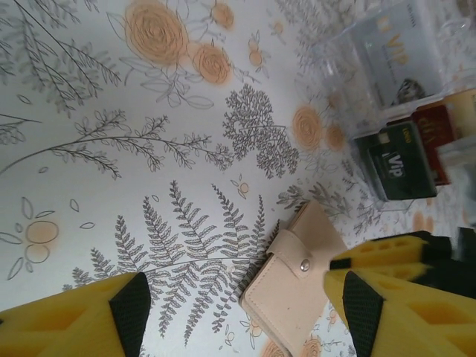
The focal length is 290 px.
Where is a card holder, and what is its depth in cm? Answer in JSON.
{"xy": [294, 297], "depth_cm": 22.5}
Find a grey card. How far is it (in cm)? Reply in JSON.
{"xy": [394, 48], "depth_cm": 26.8}
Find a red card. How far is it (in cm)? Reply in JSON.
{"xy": [438, 126], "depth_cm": 28.3}
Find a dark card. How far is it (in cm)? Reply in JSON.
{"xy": [398, 160], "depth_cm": 29.5}
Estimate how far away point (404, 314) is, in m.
0.06
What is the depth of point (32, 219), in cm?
13.5
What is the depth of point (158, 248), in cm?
17.3
